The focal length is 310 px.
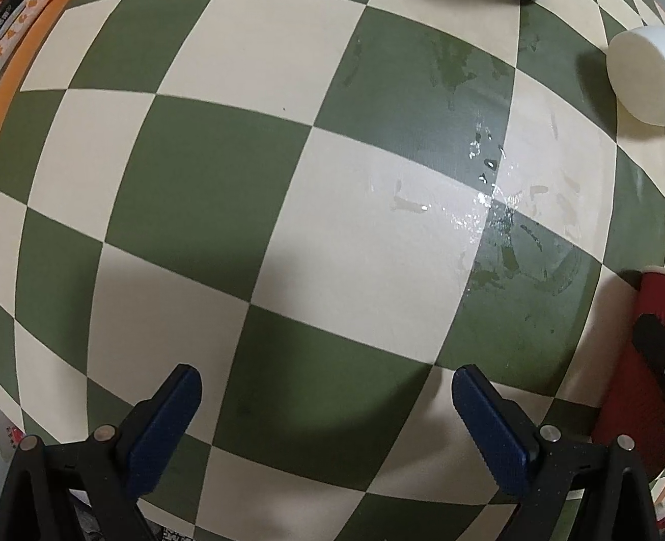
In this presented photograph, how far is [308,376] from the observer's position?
0.122 metres

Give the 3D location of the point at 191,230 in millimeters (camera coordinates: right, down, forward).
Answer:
(-58, -16, 118)

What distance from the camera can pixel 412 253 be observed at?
4.67 inches

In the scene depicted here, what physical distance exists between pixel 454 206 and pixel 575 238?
2.74 inches

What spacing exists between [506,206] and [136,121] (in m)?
0.172

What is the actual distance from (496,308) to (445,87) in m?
0.098

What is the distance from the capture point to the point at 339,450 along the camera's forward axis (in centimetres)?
12.5

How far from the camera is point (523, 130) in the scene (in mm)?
114

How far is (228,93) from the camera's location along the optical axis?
0.372 feet

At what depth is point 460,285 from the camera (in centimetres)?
12.0

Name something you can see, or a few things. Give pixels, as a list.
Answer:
- white puck [659, 78]

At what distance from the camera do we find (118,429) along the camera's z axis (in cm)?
6.3

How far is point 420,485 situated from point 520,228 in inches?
5.20

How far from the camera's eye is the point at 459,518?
12.9cm

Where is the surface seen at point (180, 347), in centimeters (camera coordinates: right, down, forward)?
(-6.6, 3.3, 12.2)
